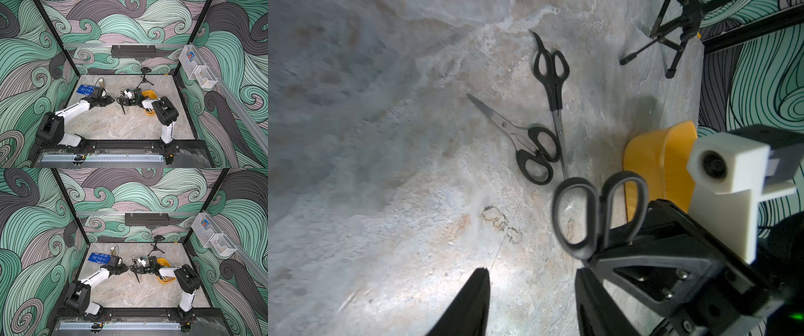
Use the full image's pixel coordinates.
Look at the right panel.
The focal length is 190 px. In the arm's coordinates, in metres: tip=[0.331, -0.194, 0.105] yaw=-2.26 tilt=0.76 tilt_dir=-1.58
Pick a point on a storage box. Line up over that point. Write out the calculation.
Storage box: at (659, 163)
Going straight down, the gripper lands at: (470, 228)
Gap right in the picture ≈ 0.248 m
Gap up in the picture ≈ 0.056 m
Picture right, in the arm's axes = (cos(yaw), sin(yaw)) = (cos(-2.26), sin(-2.26)) = (-0.636, -0.772)
Picture up, in the arm's axes = (-sin(yaw), cos(yaw)) = (0.772, -0.636)
Move = gap right · picture right + gap up · picture up = 0.248 · (-0.636, -0.772) + 0.056 · (0.772, -0.636) = (-0.114, -0.227) m
Goal = tip + move = (0.331, -0.194) + (-0.114, -0.227) = (0.217, -0.421) m
Length of the move = √((-0.114)² + (-0.227)²) = 0.254 m
Already lined up (within 0.02 m)? 0.254 ≥ 0.02, so no
